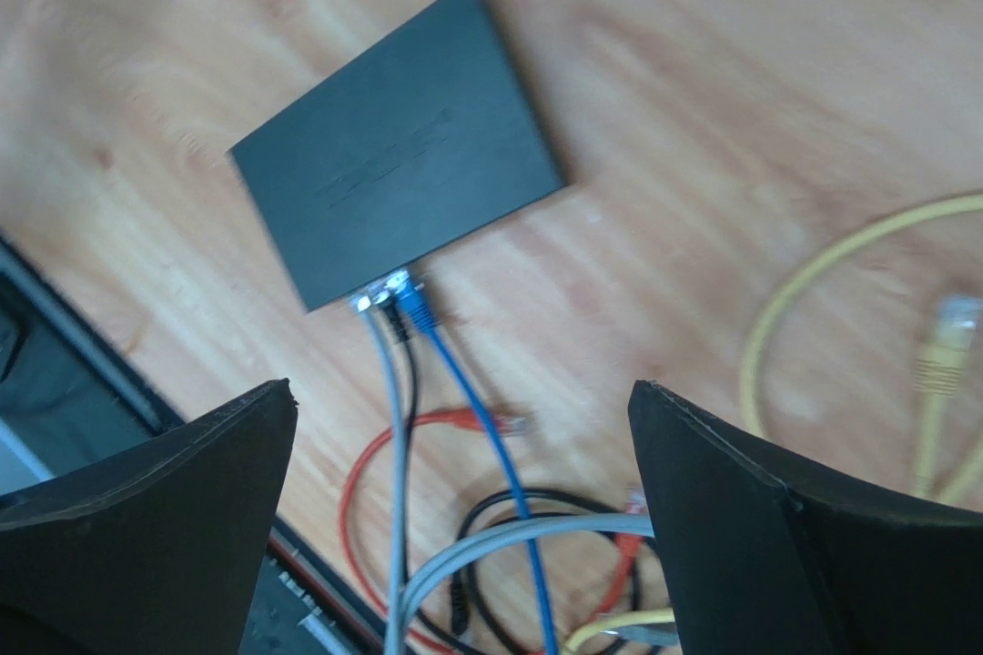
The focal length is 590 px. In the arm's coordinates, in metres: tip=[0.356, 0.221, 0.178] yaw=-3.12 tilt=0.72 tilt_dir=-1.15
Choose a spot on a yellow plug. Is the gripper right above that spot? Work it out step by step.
Yellow plug: pixel (941, 360)
Where the gripper would land: (569, 289)
Gap right in the picture: about 0.160 m
Gap up in the picture: about -0.022 m
Picture right, in the arm's axes = (cos(yaw), sin(yaw)) = (cos(-3.12), sin(-3.12)) = (-1.000, -0.022)
Picture up, in the arm's axes = (-sin(yaw), cos(yaw)) = (0.022, -1.000)
Move = gap right * picture right + gap up * picture up = 0.160 * (-1.000, -0.022) + (-0.022) * (0.022, -1.000) = (-0.160, 0.018) m
Goal = tip + move = (0.356, 0.221) + (-0.160, 0.018) = (0.196, 0.239) m
Distance to move = sqrt((-0.160)^2 + 0.018^2) = 0.161 m
Lined up (within 0.02 m)? 0.161 >= 0.02, so no
